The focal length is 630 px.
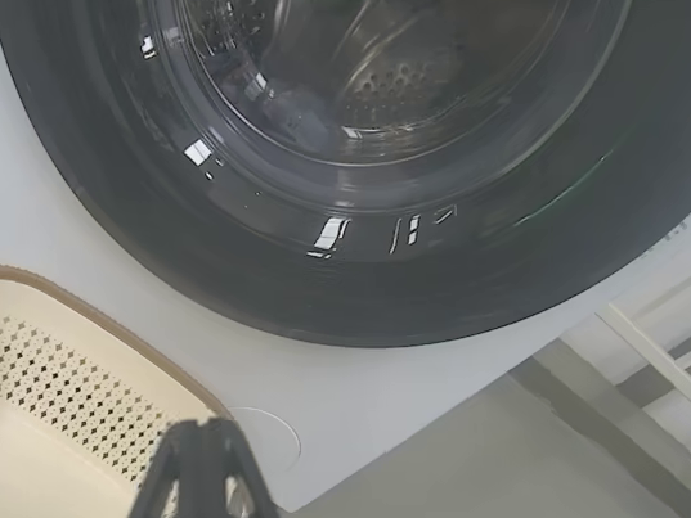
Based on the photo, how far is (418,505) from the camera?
884 millimetres

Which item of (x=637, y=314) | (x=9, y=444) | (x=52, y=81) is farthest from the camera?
(x=637, y=314)

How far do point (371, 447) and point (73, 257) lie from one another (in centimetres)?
32.9

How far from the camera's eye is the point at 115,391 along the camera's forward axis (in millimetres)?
525

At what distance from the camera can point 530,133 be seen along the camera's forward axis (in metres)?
0.45

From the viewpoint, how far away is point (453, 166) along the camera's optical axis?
0.48 metres

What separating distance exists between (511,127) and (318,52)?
14.1 centimetres

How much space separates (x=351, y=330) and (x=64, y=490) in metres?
0.30

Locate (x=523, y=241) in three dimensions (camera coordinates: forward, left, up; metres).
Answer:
(0.451, -0.115, 0.010)

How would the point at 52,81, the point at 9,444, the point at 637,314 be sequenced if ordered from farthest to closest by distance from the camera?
the point at 637,314, the point at 9,444, the point at 52,81

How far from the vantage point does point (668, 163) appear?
16.60 inches

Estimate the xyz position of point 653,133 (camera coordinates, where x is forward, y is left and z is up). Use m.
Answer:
(0.419, -0.179, 0.073)

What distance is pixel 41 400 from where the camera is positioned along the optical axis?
0.52 m

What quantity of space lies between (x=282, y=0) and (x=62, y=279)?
0.926 ft

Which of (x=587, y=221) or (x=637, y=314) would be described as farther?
(x=637, y=314)

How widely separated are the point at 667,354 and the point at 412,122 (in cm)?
135.3

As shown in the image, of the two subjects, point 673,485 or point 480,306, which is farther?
point 673,485

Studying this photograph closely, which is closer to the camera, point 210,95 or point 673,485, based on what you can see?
point 210,95

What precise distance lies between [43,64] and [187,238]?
0.15m

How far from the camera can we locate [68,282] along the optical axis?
511mm

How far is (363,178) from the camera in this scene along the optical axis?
48.9 centimetres

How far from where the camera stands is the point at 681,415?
67.02 inches

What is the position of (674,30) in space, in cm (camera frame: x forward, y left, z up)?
(40.0, -18.1, 12.6)
